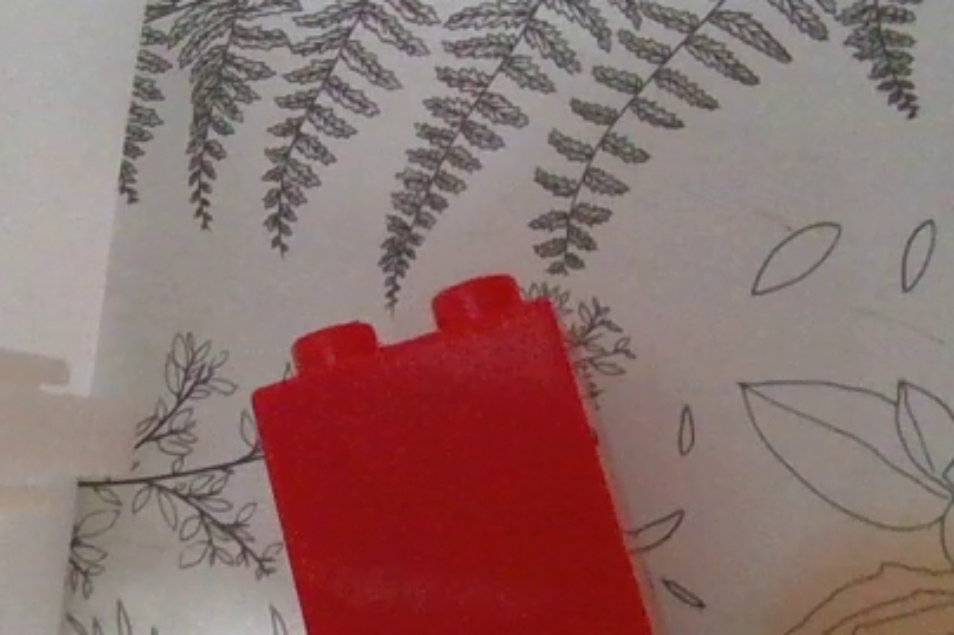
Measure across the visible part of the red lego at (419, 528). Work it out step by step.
Physical size ≈ 3.2 cm
Edges: (291, 559), (606, 483)
Apparent size = √((606 − 291)² + (559 − 483)²) = 324 px
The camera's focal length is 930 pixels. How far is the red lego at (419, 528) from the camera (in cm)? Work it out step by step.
Distance = focal length × physical size ÷ apparent size = 930 × 3.2 ÷ 324 = 9.2 cm
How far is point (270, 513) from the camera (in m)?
0.124
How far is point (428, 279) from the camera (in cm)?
12.3
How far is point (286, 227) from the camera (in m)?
0.129
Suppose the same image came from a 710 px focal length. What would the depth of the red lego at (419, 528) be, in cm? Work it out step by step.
Distance = focal length × physical size ÷ apparent size = 710 × 3.2 ÷ 324 = 7.0 cm
